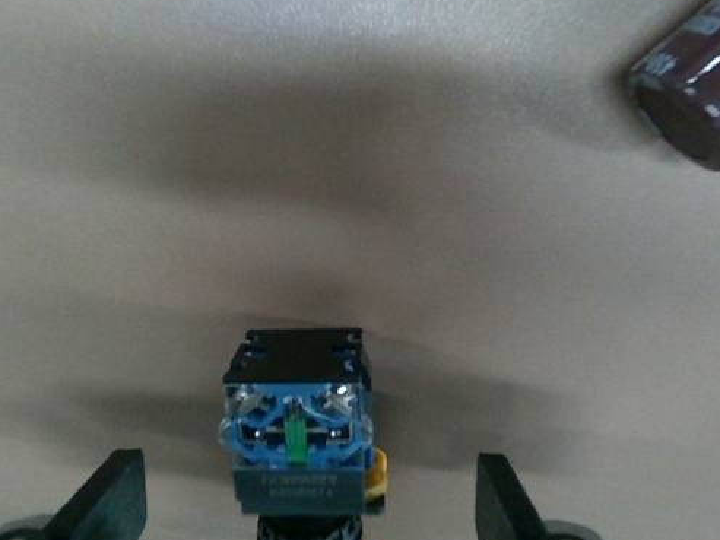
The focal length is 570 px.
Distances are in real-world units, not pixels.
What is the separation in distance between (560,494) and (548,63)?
12.5 cm

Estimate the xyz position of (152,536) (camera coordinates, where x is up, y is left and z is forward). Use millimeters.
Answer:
(-85, 66, 180)

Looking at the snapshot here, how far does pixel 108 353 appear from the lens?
157 millimetres

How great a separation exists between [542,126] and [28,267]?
136 mm

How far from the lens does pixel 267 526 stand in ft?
0.490

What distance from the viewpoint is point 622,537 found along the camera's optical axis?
17.9 centimetres

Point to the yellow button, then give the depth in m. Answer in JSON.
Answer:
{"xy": [300, 441], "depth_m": 0.136}

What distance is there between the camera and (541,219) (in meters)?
0.143

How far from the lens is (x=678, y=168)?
0.138 m

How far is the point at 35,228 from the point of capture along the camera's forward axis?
0.472ft

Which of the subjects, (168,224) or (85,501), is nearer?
(85,501)

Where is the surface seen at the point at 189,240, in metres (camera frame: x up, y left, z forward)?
(0.008, 0.044, 0.145)

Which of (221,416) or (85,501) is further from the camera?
(221,416)

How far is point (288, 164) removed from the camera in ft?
0.453

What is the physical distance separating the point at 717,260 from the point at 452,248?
69 millimetres

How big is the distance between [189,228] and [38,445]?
0.086 m

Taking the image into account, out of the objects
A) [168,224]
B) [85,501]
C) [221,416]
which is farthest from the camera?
[221,416]

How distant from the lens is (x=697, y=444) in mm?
166
